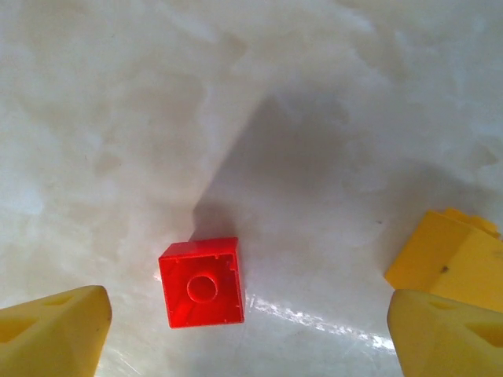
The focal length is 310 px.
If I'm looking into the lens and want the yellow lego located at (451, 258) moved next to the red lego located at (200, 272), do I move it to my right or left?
right
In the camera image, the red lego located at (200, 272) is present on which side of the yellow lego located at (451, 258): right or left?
left
